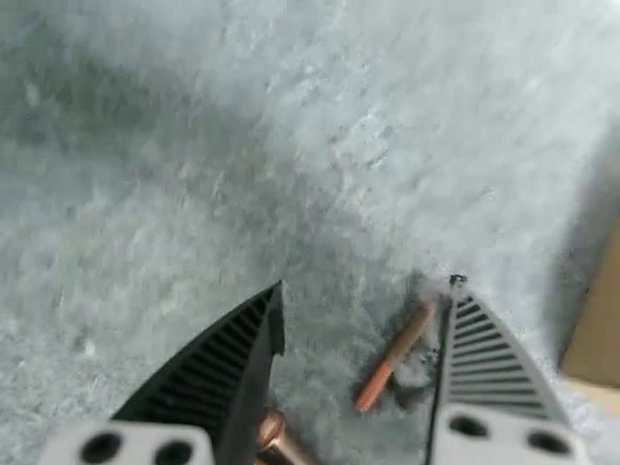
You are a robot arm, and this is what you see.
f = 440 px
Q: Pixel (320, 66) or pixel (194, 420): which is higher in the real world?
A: Pixel (194, 420) is higher.
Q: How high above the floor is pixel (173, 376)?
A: It's 113 mm up.
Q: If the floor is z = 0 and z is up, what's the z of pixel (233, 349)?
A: Its height is 106 mm.
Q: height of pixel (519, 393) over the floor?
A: Its height is 146 mm.
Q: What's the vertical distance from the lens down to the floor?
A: It's 212 mm up.
